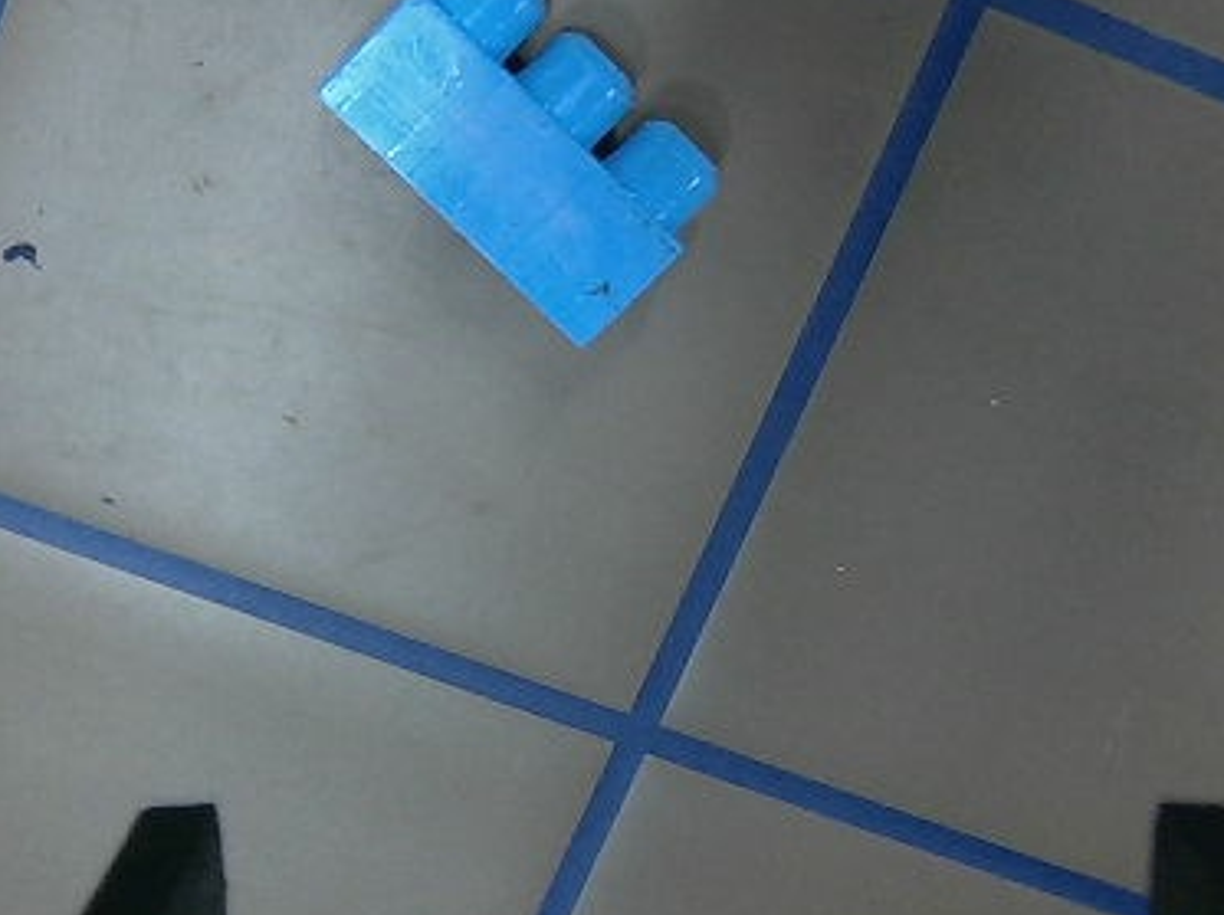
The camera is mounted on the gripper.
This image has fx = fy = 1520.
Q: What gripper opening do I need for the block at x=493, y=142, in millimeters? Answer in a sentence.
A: The estimated width of the block at x=493, y=142 is 58 millimeters.
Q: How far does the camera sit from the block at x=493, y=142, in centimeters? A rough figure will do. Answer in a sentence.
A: From the lens, the block at x=493, y=142 is about 38 centimeters away.
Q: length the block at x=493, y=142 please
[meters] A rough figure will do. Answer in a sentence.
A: The real-world length of the block at x=493, y=142 comes to approximately 0.09 meters.
